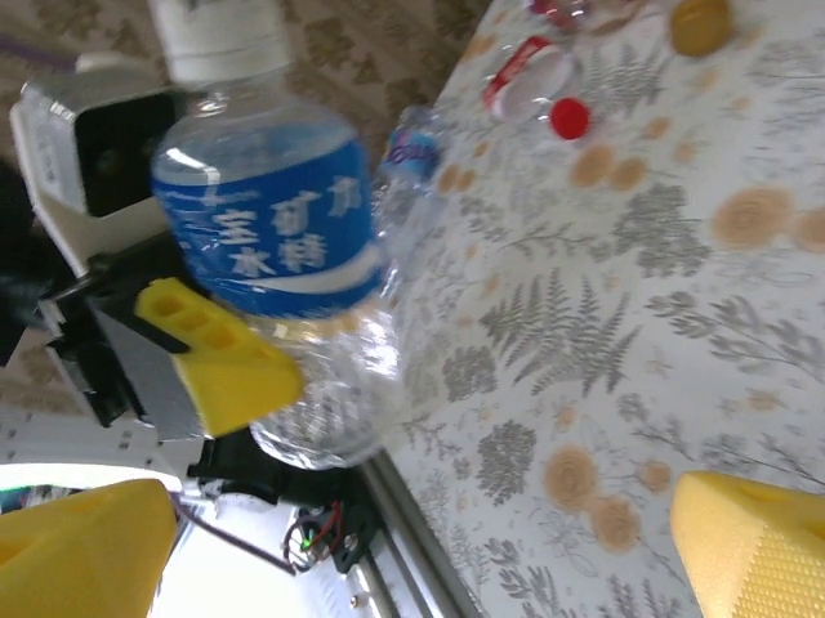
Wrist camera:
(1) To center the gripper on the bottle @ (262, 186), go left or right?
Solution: left
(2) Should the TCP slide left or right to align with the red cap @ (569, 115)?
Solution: right
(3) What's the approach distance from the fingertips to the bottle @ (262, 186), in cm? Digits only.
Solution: 6.1
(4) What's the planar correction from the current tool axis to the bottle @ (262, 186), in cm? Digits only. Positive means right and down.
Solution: -4.0, -4.6
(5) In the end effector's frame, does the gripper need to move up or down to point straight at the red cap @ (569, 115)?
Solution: up
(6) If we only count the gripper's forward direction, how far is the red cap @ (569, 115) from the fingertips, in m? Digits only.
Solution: 0.373
